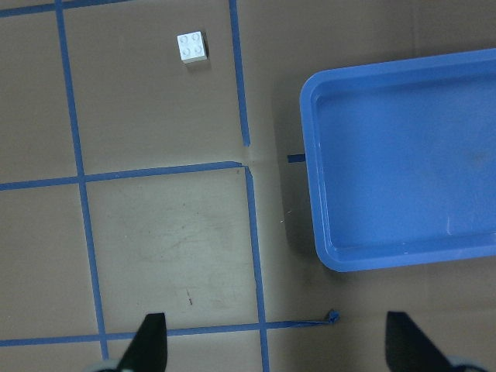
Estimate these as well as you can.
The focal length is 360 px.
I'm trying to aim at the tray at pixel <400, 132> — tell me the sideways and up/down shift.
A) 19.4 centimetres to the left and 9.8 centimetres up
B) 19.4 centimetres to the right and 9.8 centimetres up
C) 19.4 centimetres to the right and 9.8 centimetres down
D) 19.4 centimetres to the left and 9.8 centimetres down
B)
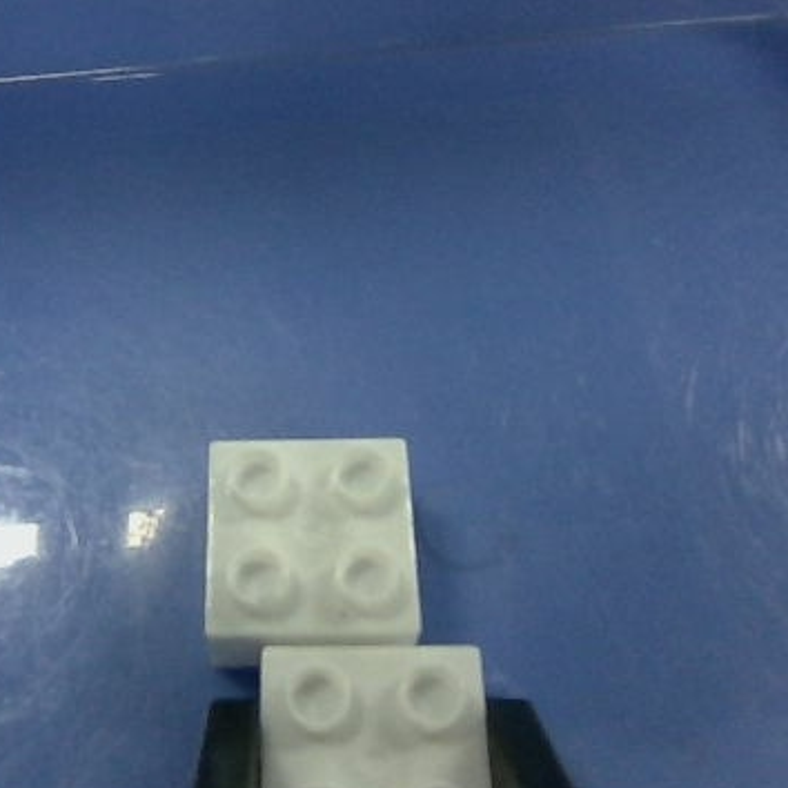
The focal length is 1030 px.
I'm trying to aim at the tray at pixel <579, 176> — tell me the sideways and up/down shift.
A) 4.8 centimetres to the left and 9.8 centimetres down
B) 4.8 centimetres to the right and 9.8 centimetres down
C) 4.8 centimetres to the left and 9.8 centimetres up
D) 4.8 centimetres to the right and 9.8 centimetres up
D)
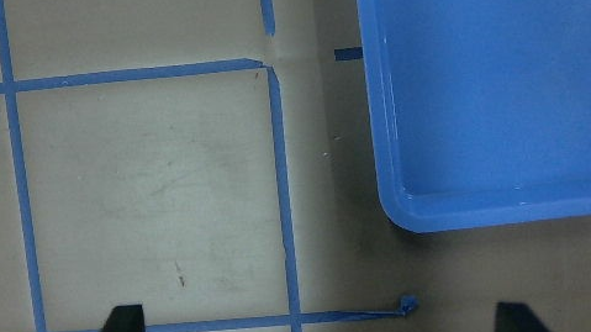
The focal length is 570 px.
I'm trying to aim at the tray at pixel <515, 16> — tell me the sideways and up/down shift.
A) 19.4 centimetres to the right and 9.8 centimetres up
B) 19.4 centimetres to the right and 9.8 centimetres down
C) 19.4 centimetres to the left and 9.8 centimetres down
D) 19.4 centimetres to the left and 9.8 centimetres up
A)
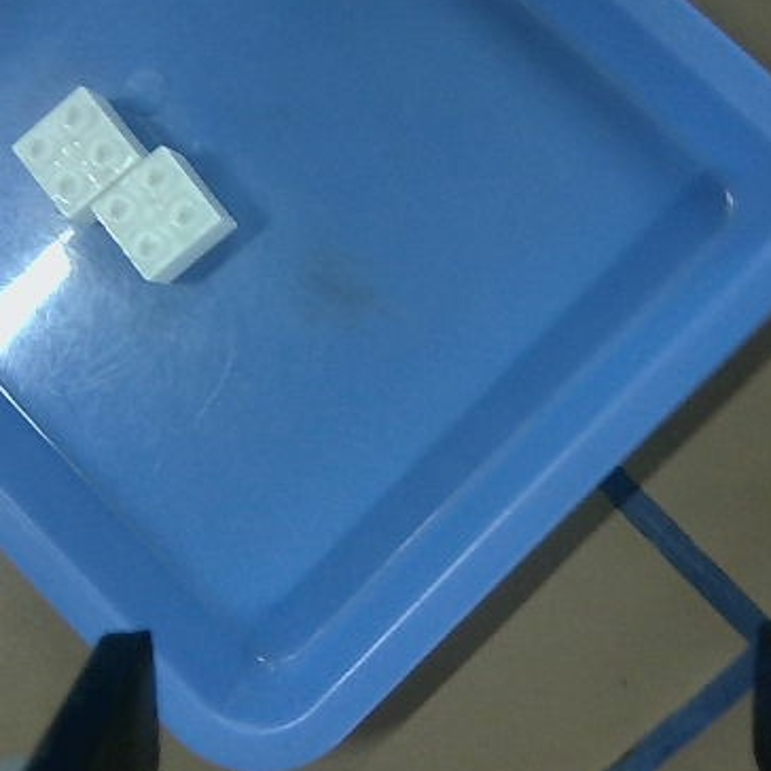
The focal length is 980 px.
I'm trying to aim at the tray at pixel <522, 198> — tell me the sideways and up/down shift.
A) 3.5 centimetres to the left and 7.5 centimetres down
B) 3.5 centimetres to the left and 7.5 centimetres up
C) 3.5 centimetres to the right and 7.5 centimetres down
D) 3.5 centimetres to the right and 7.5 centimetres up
D)
